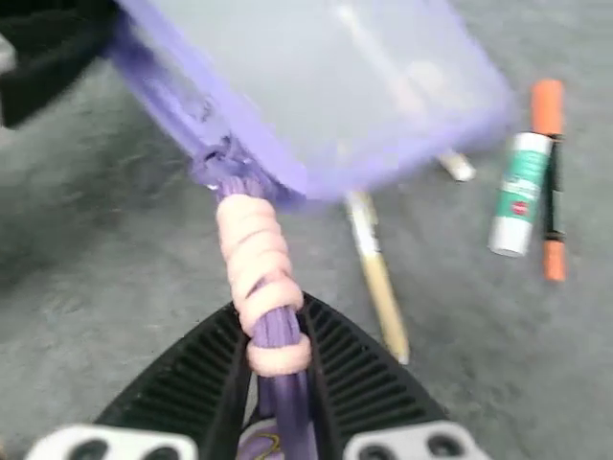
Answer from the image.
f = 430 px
Question: Report the depth difference of pixel (421,218) with respect to pixel (38,414). I need it in mm. A rough figure will do.
Answer: 55 millimetres.

Question: Need depth of pixel (530,310) from the camera. I need it in mm. A rough figure will do.
Answer: 282 millimetres.

Question: distance from camera to pixel (425,207), in mm? A rough figure will do.
Answer: 283 millimetres.

Question: Calculate the distance from pixel (530,310) to pixel (421,218). I need it in mm. A rough figure will do.
Answer: 92 millimetres.

Question: how far is pixel (488,252) from pixel (95,201) in real life
I need it in mm. A rough figure will do.
Answer: 244 millimetres.

Question: What is the depth value of pixel (488,252), in mm? A rough figure will do.
Answer: 285 millimetres.

